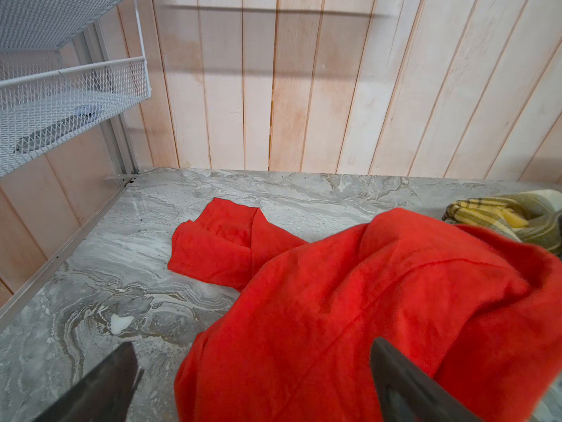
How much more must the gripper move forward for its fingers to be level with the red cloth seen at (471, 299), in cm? Approximately 1.6 cm.
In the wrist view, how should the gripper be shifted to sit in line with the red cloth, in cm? Translate 9.9 cm to the right and 0.9 cm up.
